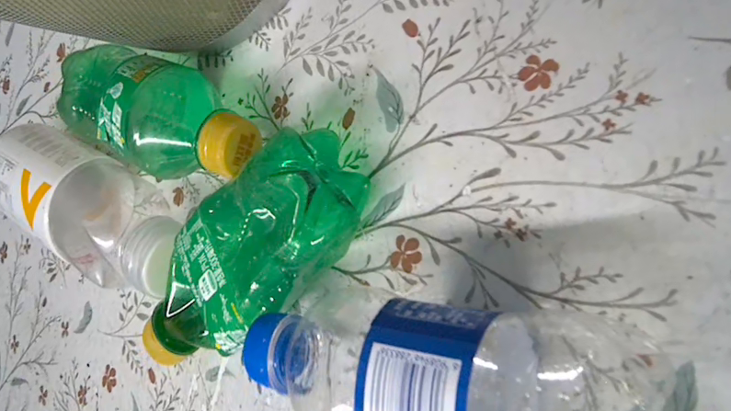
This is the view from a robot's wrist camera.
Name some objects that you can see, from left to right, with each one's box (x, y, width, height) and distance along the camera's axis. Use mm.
1. green plastic bottle: [58, 45, 204, 134]; 325 mm
2. green plastic bottle: [143, 130, 227, 236]; 269 mm

